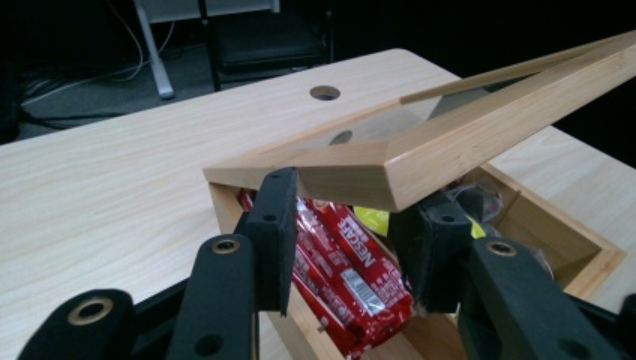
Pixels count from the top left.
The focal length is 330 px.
**Question:** Distance of the spot at x=54, y=114 from the lens?
a: 238.4 centimetres
b: 367.2 centimetres
c: 154.8 centimetres
**Answer:** c

**Question:** What's the range from the camera to the spot at x=15, y=164?
a: 68.6 centimetres
b: 38.2 centimetres
**Answer:** b

**Question:** If you stretched a string from the spot at x=471, y=258 straight to the spot at x=168, y=39, how long would it be?
a: 242.1 centimetres
b: 117.1 centimetres
c: 168.3 centimetres
d: 81.4 centimetres
**Answer:** a

**Question:** How far away does the spot at x=291, y=57 sit from the point where this was shot?
a: 227.6 centimetres
b: 117.2 centimetres
**Answer:** b

